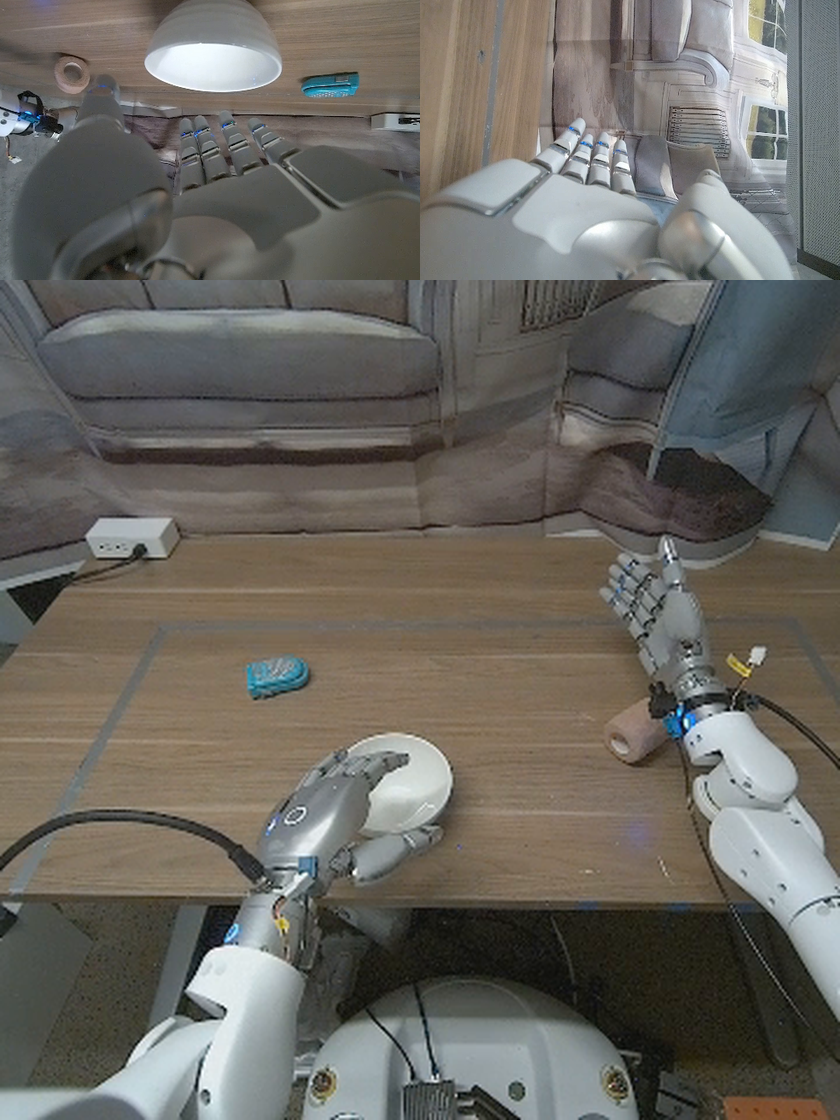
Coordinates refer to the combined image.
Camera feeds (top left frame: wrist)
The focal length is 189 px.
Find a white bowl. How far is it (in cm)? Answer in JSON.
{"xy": [213, 41], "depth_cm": 13.7}
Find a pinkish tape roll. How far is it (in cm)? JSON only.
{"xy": [72, 71], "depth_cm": 38.4}
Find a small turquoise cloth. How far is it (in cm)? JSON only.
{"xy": [331, 84], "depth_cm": 34.0}
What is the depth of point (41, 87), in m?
0.690
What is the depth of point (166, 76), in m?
0.239
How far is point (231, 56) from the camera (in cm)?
23.2
